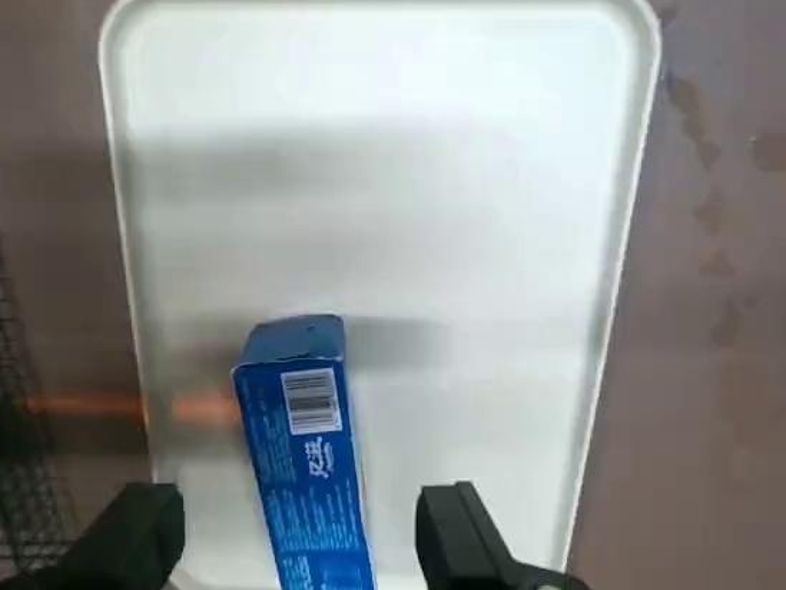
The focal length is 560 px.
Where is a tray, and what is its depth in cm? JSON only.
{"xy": [400, 158], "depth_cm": 28.6}
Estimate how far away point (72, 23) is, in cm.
27.4
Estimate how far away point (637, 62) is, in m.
0.263
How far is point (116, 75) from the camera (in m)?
0.280
